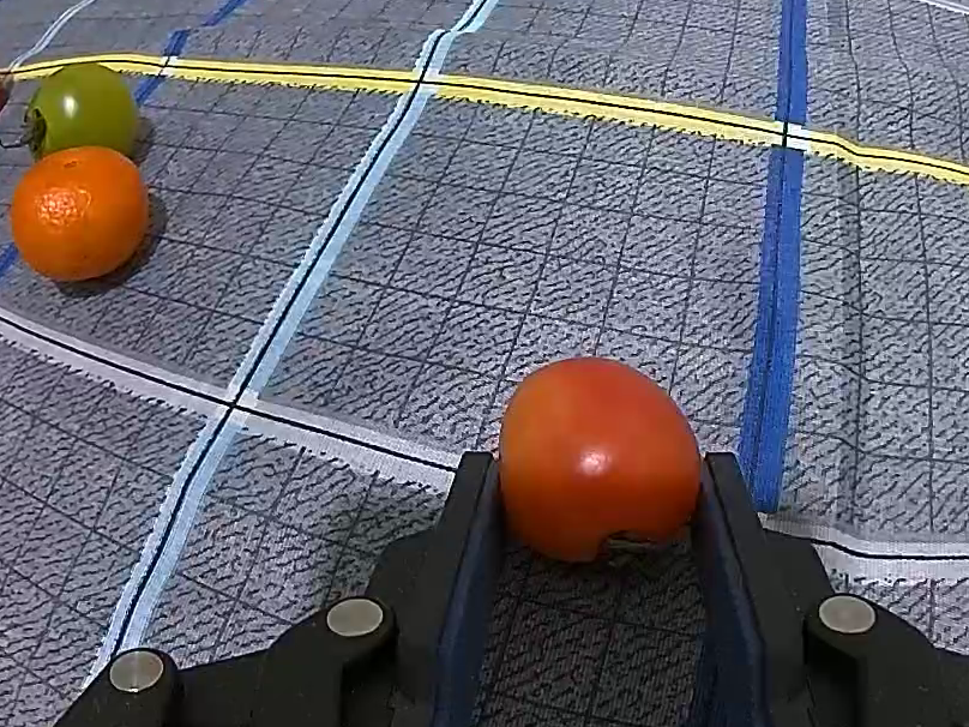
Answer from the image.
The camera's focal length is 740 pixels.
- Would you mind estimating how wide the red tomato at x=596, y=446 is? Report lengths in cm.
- 3.0 centimeters
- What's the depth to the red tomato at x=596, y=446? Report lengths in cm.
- 10.3 centimeters
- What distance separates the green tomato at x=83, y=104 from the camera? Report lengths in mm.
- 165 millimeters
